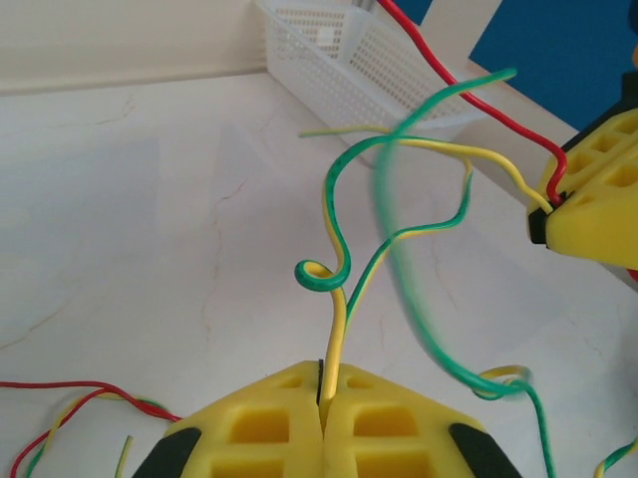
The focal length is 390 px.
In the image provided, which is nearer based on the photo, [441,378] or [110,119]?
[441,378]

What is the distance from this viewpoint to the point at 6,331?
0.270 meters

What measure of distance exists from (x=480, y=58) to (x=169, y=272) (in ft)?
2.018

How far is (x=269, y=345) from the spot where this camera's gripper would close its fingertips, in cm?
24.6

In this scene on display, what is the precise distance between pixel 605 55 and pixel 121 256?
2.219 feet

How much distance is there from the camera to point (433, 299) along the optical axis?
0.430 m

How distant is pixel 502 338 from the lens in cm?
42.5

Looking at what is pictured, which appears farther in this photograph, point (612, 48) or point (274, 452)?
point (612, 48)

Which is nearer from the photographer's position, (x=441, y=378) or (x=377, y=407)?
(x=377, y=407)

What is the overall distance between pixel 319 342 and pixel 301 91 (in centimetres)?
41.1

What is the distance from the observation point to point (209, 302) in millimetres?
337

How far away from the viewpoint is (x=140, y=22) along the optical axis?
1.639 ft

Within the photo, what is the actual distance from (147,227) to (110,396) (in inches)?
6.26

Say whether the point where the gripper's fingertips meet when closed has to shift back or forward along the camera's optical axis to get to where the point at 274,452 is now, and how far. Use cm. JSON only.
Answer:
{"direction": "back", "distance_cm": 3.5}

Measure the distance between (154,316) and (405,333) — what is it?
23.1cm

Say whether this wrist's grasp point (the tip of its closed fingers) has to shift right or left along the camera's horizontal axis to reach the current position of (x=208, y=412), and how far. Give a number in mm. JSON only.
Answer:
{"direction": "left", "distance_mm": 21}

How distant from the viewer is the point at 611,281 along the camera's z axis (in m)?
0.579

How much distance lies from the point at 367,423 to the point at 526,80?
706 millimetres

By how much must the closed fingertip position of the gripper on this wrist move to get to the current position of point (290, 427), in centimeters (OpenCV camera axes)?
(-0.6, -0.4, -2.9)

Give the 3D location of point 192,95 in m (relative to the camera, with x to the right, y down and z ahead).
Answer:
(-0.177, -0.200, 0.544)

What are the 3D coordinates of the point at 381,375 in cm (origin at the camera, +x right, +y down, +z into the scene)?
(5.4, 12.1, 34.4)

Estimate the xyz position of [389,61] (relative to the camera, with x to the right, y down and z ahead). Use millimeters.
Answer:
(129, -328, 721)

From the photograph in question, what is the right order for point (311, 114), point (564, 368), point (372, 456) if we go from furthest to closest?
point (311, 114) → point (564, 368) → point (372, 456)

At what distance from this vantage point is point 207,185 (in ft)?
1.417

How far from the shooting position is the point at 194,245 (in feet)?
1.221

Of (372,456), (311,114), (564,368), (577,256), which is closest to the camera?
(372,456)

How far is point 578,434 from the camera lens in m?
0.371
